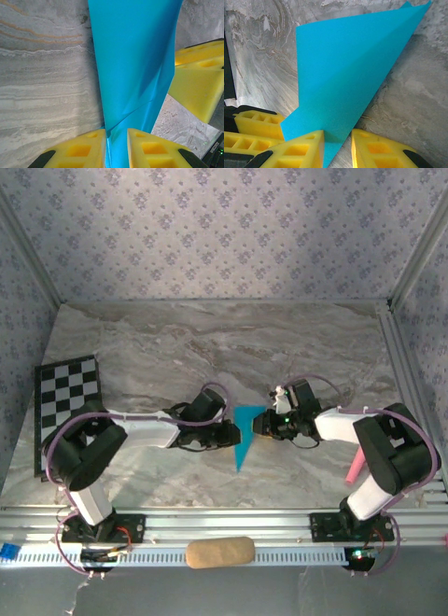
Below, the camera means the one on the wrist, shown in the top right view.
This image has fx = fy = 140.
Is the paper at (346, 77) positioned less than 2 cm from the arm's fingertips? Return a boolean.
False

